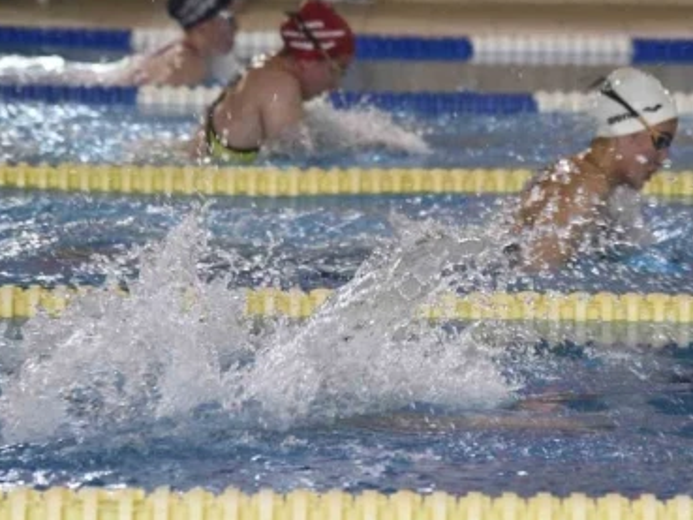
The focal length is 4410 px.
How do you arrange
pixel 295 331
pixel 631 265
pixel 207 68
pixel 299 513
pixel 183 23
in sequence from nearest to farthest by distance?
pixel 299 513 → pixel 295 331 → pixel 631 265 → pixel 183 23 → pixel 207 68

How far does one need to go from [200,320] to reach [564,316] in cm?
123

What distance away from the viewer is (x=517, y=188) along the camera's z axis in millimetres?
12540

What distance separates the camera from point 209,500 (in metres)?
6.96

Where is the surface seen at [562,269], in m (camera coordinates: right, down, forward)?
(0.50, 0.02, 10.21)

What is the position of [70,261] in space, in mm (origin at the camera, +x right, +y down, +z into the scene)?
(-663, 5, 10592)

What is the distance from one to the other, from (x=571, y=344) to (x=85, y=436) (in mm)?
1838

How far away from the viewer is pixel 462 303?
968cm

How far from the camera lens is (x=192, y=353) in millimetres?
8204

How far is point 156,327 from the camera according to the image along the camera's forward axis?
8.39 meters

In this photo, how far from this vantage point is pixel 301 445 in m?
7.72

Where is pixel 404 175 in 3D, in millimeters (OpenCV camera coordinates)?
(166, -241, 12602)

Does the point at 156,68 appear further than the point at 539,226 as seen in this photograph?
Yes

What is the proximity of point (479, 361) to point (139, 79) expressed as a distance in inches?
266

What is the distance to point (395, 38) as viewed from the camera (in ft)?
59.2

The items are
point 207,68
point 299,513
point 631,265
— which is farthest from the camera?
point 207,68

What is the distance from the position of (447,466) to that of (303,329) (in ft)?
3.50

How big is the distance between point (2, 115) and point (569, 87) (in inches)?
102

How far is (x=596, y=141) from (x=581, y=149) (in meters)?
3.55

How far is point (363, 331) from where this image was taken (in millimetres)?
8485

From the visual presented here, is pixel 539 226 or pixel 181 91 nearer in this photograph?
pixel 539 226

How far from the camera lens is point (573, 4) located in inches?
846
